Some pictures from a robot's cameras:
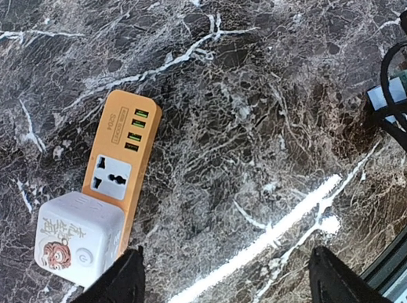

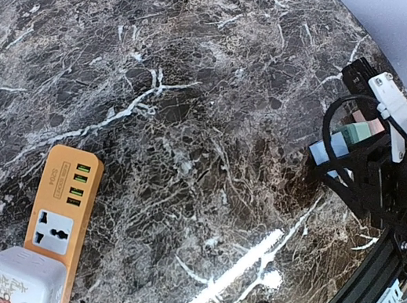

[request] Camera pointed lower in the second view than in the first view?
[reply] no
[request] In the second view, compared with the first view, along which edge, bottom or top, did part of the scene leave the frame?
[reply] bottom
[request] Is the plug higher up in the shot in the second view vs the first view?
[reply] no
